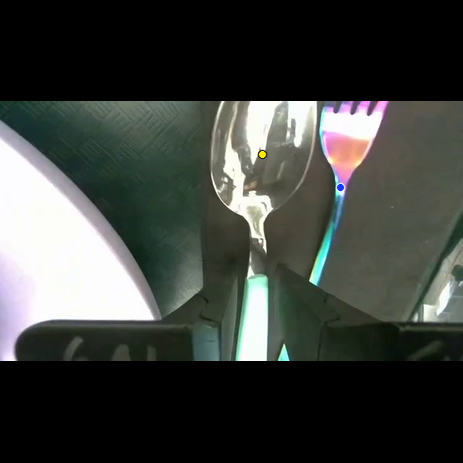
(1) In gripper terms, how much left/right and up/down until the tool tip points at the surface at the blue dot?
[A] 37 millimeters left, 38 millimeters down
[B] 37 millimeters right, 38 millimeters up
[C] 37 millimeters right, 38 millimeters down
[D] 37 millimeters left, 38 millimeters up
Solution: [B] 37 millimeters right, 38 millimeters up
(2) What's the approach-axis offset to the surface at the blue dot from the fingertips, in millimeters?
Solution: 8 millimeters
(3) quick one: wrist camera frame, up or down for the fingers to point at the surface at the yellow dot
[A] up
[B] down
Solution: [A] up
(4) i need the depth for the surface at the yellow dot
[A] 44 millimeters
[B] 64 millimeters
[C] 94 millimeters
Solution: [C] 94 millimeters
